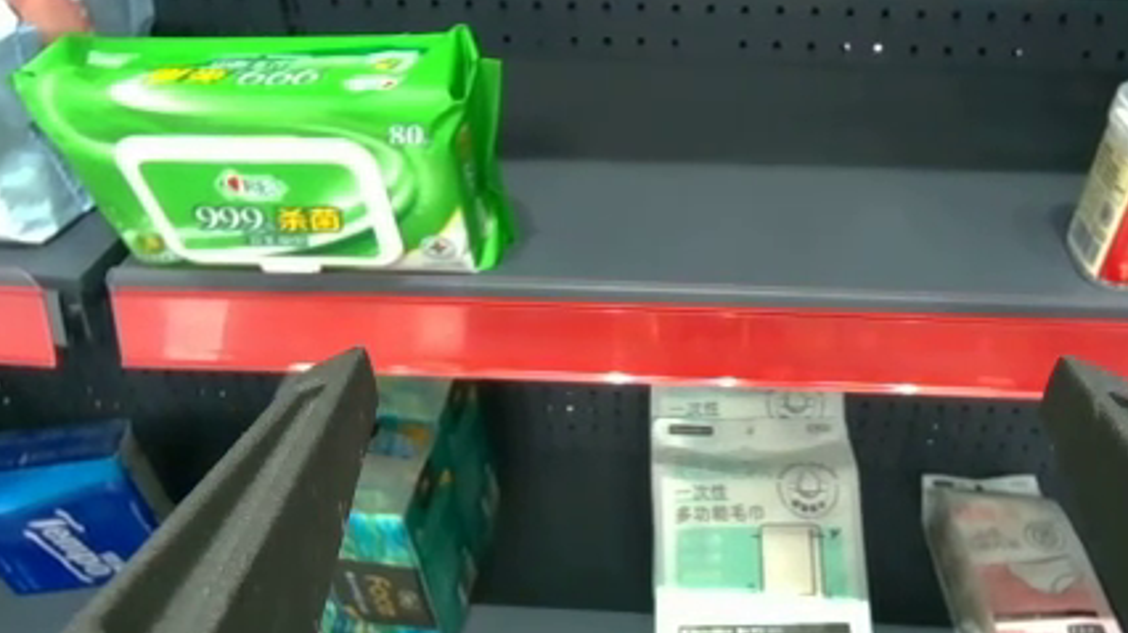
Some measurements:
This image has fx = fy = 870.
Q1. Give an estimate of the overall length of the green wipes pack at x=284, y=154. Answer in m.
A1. roughly 0.185 m

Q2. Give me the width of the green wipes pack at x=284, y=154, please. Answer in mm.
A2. roughly 105 mm

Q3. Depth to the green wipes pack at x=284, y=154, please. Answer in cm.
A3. roughly 36.9 cm

